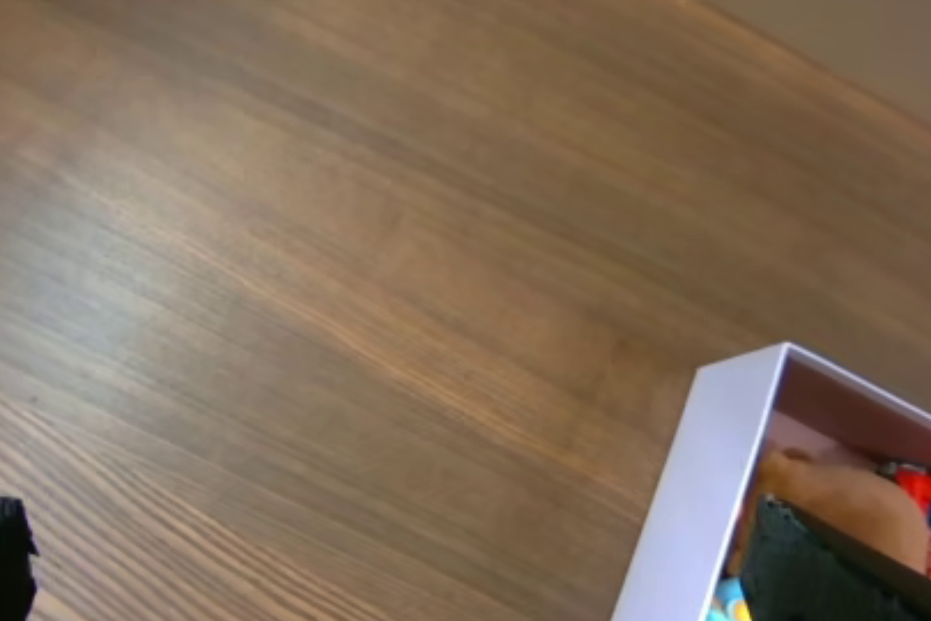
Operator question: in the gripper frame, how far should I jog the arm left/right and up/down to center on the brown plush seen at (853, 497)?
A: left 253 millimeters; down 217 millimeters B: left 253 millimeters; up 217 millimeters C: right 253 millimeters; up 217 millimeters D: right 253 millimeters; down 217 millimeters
D
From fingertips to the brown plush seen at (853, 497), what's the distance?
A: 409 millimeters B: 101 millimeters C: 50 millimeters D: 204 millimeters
A
